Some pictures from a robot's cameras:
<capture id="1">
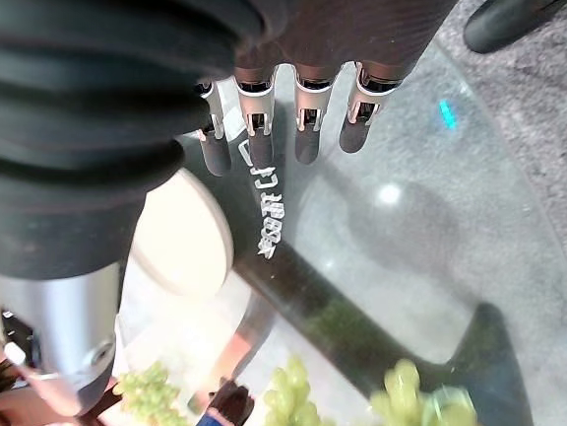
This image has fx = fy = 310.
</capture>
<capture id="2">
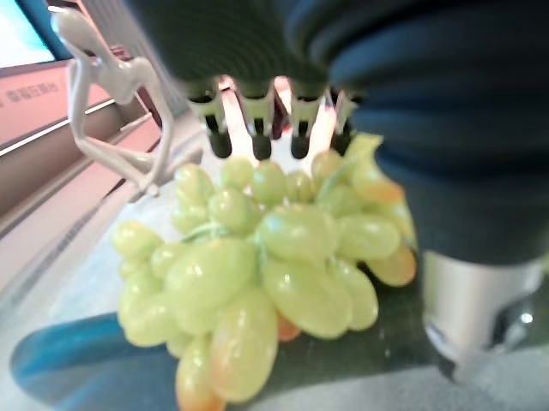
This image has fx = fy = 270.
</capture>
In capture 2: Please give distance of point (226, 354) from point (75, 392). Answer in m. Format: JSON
{"value_m": 0.136}

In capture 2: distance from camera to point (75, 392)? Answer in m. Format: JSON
{"value_m": 0.158}

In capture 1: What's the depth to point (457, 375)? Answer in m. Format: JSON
{"value_m": 0.299}

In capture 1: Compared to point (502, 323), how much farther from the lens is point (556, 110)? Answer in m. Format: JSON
{"value_m": 0.242}

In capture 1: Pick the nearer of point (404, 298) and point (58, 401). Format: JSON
{"value": "point (58, 401)"}

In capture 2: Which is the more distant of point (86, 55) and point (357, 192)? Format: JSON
{"value": "point (86, 55)"}

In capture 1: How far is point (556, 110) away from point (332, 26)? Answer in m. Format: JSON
{"value_m": 0.610}

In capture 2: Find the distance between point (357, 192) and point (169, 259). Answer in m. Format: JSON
{"value_m": 0.091}

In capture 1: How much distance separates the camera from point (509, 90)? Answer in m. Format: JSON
{"value_m": 0.522}

